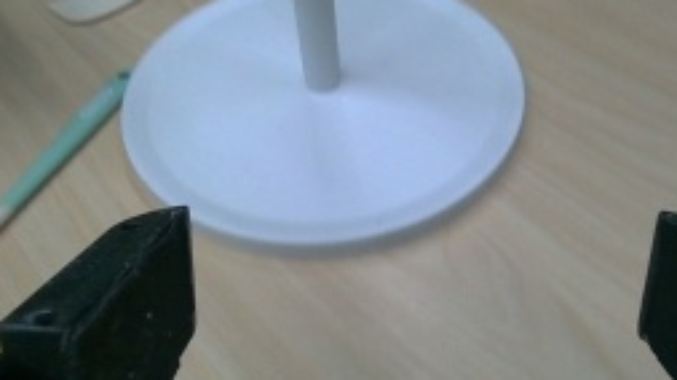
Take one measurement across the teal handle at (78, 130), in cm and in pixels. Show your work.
Real size ~ 9.1 cm
Endpoints: (6, 205), (127, 80)
Size in pixels = sqrt((127 - 6)**2 + (205 - 80)**2) = 174 px
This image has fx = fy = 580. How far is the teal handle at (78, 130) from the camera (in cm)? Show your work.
Depth = focal length * real size / size in pixels = 580 * 9.1 / 174 = 30.3 cm
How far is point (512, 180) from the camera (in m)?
0.275
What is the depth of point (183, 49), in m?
0.329
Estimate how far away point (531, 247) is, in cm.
25.2
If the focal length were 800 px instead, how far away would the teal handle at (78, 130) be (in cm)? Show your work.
Depth = focal length * real size / size in pixels = 800 * 9.1 / 174 = 41.8 cm
